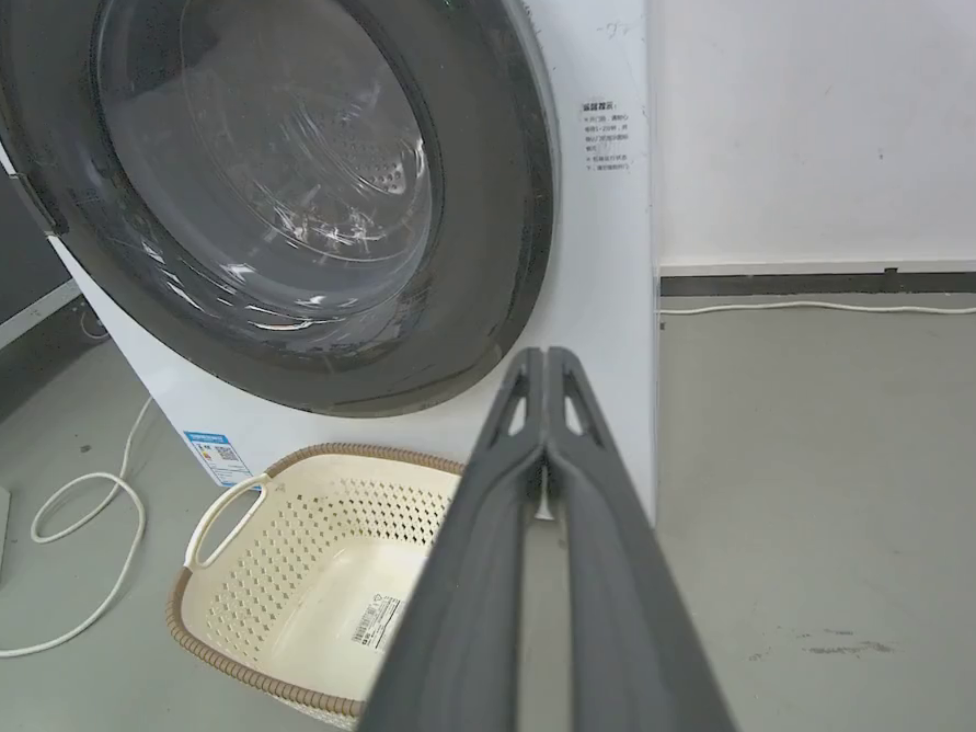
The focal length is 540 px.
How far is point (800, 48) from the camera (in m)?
0.757
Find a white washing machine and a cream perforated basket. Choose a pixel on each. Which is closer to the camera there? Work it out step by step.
White washing machine: at (318, 127), depth ≈ 44.4 cm
Cream perforated basket: at (288, 604), depth ≈ 61.2 cm
Comparison: 44.4 < 61.2
Closer: white washing machine
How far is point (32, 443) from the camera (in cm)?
97.9
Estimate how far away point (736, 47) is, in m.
0.774
